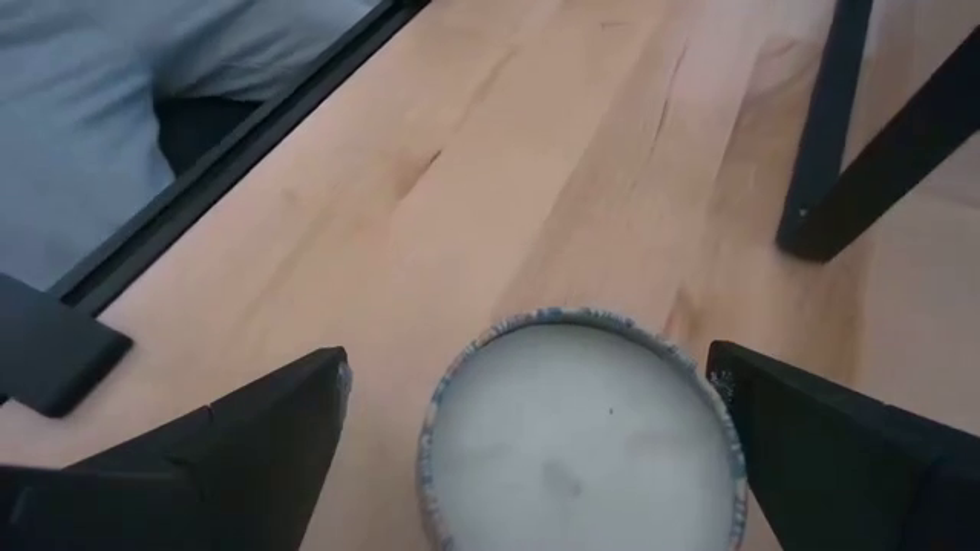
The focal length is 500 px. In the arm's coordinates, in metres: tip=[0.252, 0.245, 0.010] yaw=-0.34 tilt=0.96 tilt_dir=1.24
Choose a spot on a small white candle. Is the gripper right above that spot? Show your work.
Small white candle: at (582, 429)
Spot straight below the gripper: (533, 359)
Gap right in the image ≈ 0.008 m
Gap up in the image ≈ -0.016 m
Image right, in the arm's axes = (cos(yaw), sin(yaw)) = (cos(-0.34), sin(-0.34)) = (0.943, -0.333)
Image up, in the arm's axes = (-sin(yaw), cos(yaw)) = (0.333, 0.943)
Move = gap right × image right + gap up × image up = 0.008 × (0.943, -0.333) + (-0.016) × (0.333, 0.943) = (0.002, -0.018) m
Target = tip + move = (0.252, 0.245) + (0.002, -0.018) = (0.254, 0.227) m
Length of the move = √(0.002² + (-0.018)²) = 0.018 m
Lined up (within 0.02 m)? 0.018 < 0.02, so yes
